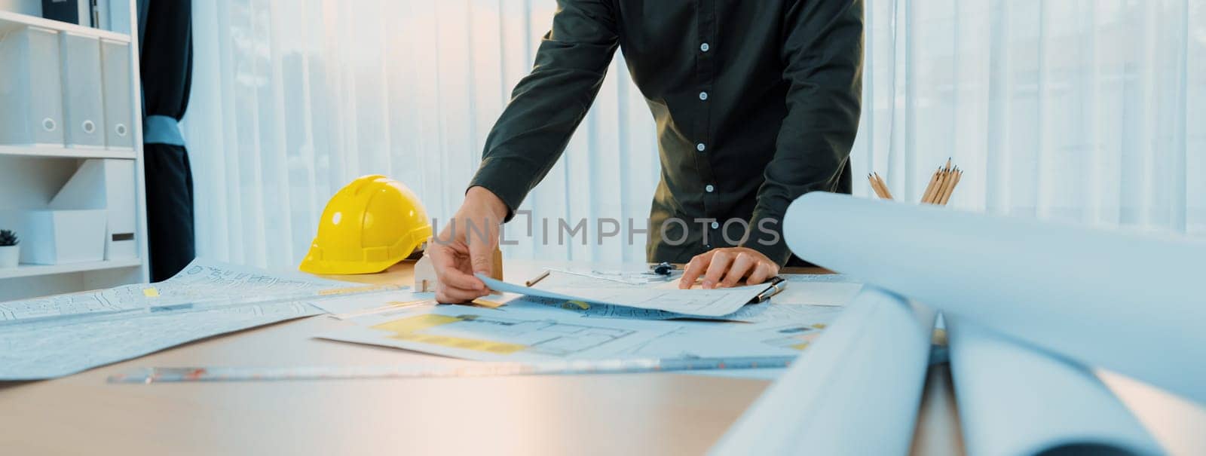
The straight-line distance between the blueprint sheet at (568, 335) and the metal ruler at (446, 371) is 0.16 metres.
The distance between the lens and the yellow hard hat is 1.56 metres.
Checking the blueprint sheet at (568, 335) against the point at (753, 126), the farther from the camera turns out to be the point at (753, 126).
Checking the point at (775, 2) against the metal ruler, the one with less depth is the metal ruler.
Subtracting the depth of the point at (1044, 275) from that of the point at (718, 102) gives 1.06 metres.
